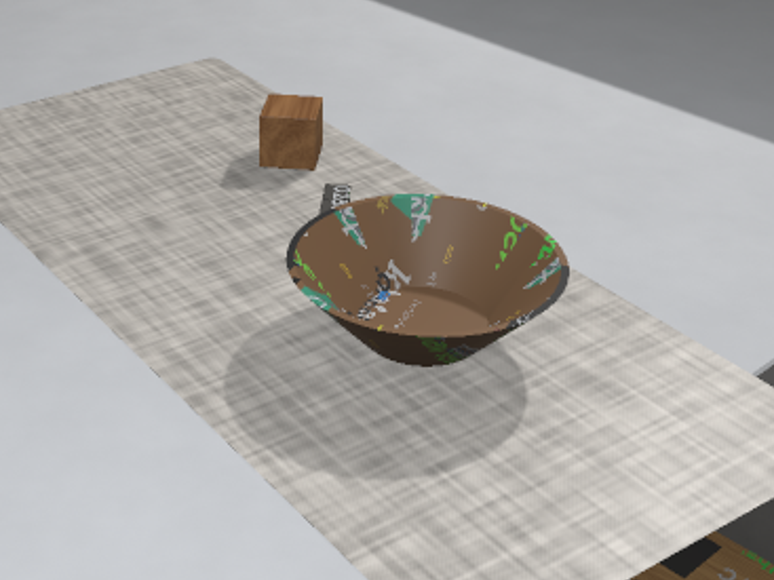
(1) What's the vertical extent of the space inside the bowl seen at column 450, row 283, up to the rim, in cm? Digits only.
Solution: 4.2
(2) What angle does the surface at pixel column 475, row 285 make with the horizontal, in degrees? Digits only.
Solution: 48
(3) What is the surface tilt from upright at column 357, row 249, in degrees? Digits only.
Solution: 42
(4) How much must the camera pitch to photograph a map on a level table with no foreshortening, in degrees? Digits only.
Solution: 58
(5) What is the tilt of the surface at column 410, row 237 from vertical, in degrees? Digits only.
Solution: 42
